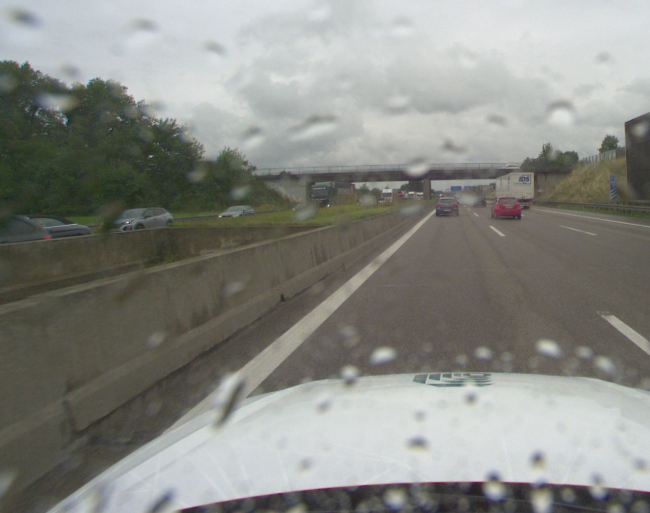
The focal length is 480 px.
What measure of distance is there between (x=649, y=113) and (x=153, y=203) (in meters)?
65.0

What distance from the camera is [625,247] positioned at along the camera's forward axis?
12238mm

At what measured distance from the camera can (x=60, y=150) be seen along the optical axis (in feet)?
270

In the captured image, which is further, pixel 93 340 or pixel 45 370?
pixel 93 340

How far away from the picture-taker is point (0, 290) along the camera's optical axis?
8.25 metres

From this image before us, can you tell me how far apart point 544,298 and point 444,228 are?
16370 mm

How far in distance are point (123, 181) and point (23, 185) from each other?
46.8 feet

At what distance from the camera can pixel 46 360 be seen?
11.3 feet

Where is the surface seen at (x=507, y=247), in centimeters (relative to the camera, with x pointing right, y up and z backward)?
(544, 19, -1349)

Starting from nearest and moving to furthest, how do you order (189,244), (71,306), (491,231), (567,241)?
(71,306) < (189,244) < (567,241) < (491,231)

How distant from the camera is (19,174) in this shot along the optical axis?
81029 millimetres

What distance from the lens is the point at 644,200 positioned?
30.0 meters

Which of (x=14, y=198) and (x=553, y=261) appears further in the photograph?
(x=14, y=198)

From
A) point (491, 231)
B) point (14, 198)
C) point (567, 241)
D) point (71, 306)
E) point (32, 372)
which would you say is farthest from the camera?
point (14, 198)

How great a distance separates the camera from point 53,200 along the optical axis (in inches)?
3027

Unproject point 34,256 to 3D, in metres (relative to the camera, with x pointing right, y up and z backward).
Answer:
(-4.24, 0.09, -8.76)

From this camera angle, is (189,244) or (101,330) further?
(189,244)

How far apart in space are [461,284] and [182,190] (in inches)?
2880

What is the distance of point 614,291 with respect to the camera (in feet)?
22.6

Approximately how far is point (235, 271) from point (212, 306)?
71cm

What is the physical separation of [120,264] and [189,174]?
7233cm

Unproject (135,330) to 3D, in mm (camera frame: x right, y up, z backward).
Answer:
(-1347, -527, -4231)

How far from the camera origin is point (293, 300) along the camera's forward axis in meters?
7.40
